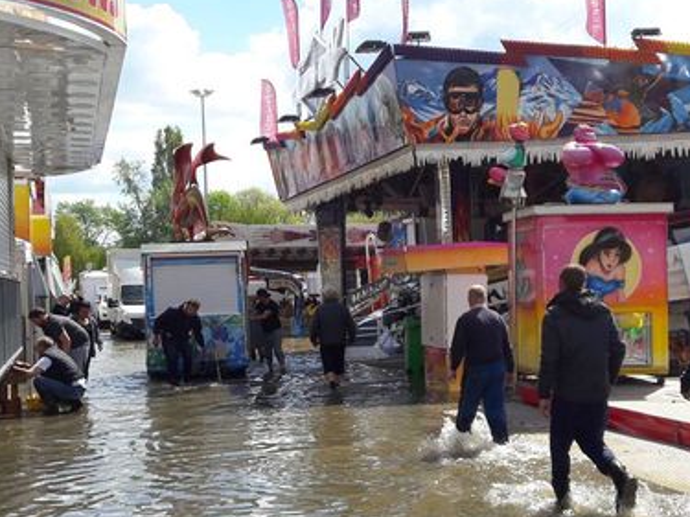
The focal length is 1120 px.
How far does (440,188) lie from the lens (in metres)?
23.7

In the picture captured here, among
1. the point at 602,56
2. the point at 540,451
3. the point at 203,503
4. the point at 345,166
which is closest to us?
the point at 203,503

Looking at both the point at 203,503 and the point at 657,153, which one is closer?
the point at 203,503

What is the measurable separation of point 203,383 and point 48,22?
1157 cm

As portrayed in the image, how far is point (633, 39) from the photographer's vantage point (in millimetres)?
23413

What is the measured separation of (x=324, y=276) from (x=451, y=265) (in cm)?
1892

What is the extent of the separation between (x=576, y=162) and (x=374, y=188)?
59.2ft

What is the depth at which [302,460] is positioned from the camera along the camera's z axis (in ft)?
33.3

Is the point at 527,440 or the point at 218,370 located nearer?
the point at 527,440

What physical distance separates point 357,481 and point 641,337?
6.28 m

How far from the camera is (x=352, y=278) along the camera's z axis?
4483cm

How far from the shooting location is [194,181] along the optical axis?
22.2m

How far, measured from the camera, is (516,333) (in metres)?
15.1

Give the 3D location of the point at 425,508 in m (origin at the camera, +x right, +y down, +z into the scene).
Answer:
(0.57, 1.77, 7.85)

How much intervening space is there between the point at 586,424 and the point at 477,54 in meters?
16.0

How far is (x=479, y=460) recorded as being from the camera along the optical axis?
971cm

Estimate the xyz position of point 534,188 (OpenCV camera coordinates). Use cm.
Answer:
(494, -182, 2900)

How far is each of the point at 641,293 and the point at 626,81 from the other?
10.3 metres

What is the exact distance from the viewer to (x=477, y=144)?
75.7ft

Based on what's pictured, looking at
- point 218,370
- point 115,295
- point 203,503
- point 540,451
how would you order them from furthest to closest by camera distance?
point 115,295
point 218,370
point 540,451
point 203,503

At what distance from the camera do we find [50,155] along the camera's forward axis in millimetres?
14391

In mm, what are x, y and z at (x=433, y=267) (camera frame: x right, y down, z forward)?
(1207, 126, 15230)

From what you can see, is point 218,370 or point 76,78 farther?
point 218,370
